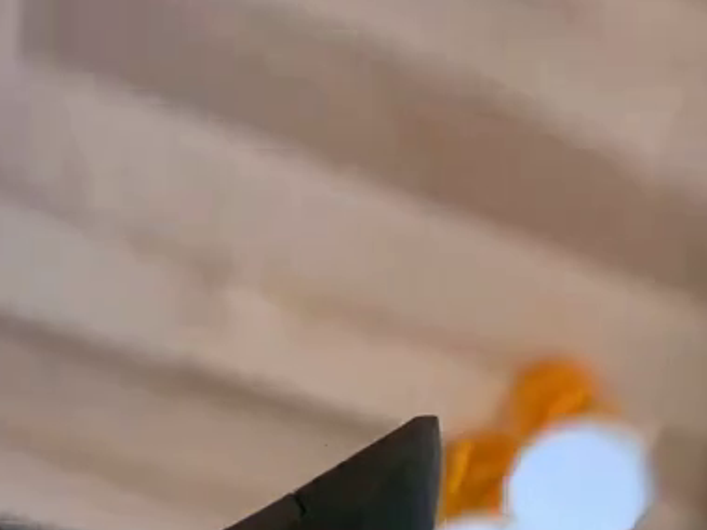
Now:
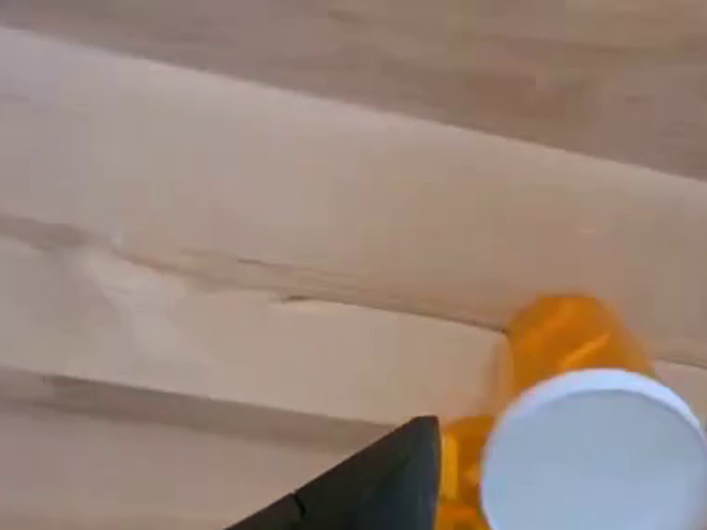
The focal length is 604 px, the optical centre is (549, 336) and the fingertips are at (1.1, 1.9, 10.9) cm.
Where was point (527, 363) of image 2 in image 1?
[525, 403]
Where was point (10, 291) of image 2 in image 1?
[161, 299]
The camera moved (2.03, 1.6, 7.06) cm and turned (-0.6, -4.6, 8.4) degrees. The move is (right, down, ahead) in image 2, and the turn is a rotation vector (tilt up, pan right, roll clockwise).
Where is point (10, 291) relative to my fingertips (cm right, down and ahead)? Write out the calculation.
In image 1: (161, 299)
Lens distortion: small
Corrected for the turn = (161, 299) rotated by (0.6, 4.6, -8.4) degrees = (224, 346)
Disparity in x = 224 − 10 = 214 px
Pixels from centre = 224 − 549 = -325 px
Depth = (focal length × move right − pixels from centre × move ahead) ÷ disparity = (604 × 2.03 − (-325) × 7.06) ÷ 214 = (1226.12 − (-2294.5)) ÷ 214 = 3520.62 ÷ 214 = 16.5 cm
Right of the camera ≈ -15.0 cm
Down from the camera ≈ -1.3 cm
From the fingertips = (right, down, depth) − fingertips = (-15.0, -1.3, 16.5) − (1.1, 1.9, 10.9) = (-16.1, -3.2, 5.6) cm
Between the fingers? no
